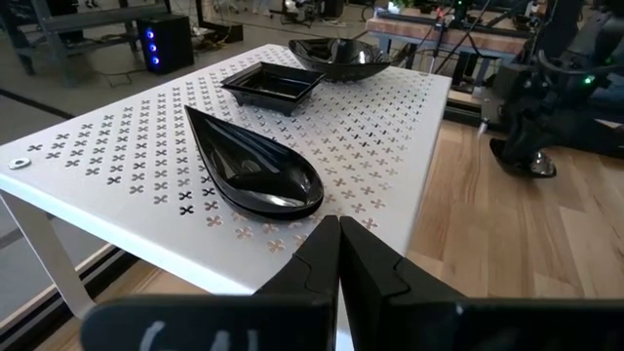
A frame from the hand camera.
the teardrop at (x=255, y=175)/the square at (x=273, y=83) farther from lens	square
